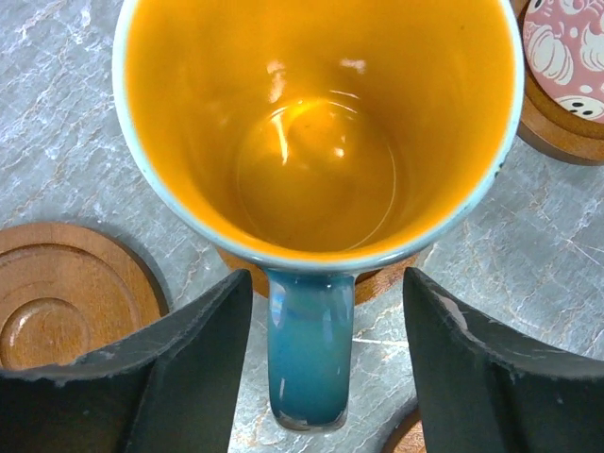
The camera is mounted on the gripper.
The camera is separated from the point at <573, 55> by 16.3 centimetres.
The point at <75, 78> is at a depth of 21.4 centimetres.
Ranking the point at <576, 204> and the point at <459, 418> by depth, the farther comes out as the point at <576, 204>.
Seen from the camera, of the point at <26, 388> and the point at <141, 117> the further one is the point at <141, 117>.
